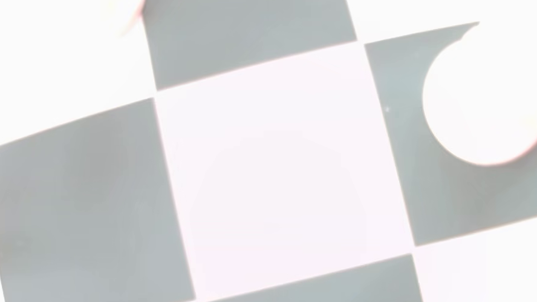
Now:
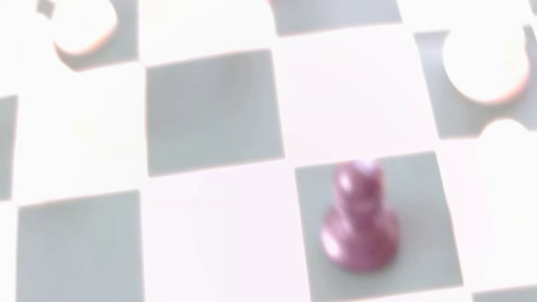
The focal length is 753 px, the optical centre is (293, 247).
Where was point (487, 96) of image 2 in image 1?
[490, 159]
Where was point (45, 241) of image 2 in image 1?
out of view
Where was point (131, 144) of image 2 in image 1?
out of view
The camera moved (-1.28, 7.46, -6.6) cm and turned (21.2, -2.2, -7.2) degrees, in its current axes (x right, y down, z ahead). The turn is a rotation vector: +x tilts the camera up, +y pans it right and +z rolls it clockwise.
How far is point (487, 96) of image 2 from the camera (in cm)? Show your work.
In image 1: (490, 159)
Lens distortion: too large to triangulate
Depth: about 18.5 cm
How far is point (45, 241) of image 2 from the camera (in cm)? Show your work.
In image 1: out of view, so can't triangulate
Depth: about 18.0 cm
